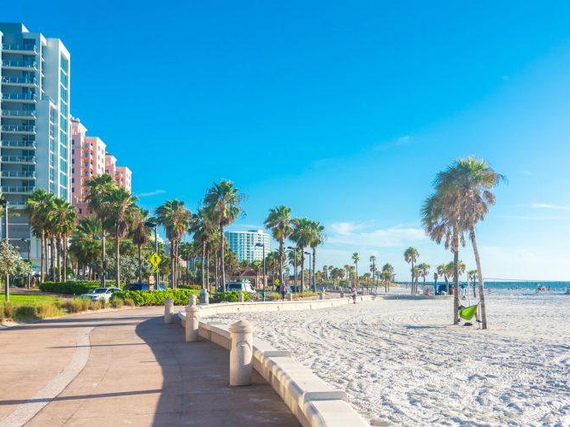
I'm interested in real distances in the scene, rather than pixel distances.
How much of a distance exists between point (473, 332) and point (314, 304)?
20.9m

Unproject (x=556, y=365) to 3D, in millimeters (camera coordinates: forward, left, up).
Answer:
(14622, -6760, -3796)

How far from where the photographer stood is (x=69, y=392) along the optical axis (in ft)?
30.5

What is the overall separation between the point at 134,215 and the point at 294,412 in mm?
51376

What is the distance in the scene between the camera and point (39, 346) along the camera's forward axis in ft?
53.0

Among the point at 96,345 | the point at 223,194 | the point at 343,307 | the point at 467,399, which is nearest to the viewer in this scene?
the point at 467,399

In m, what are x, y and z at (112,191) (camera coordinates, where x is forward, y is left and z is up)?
(55.89, 15.50, 1.97)

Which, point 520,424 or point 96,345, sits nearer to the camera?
point 520,424

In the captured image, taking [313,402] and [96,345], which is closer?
[313,402]

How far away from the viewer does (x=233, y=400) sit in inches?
328

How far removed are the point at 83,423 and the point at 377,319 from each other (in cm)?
2666

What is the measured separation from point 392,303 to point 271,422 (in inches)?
2122

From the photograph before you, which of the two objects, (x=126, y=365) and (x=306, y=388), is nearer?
(x=306, y=388)

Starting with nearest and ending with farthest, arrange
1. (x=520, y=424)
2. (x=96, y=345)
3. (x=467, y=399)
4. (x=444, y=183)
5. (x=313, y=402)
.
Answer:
1. (x=313, y=402)
2. (x=520, y=424)
3. (x=467, y=399)
4. (x=96, y=345)
5. (x=444, y=183)

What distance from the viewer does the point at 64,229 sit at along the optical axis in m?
64.2

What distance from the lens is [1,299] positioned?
1562 inches

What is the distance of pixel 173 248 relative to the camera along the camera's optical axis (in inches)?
2864

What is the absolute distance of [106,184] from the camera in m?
60.1

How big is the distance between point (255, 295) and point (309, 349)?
3764cm

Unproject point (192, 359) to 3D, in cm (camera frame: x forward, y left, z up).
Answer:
(1263, 189, -302)

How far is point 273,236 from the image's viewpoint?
246ft

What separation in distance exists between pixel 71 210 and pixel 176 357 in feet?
188

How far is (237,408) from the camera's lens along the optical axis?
306 inches
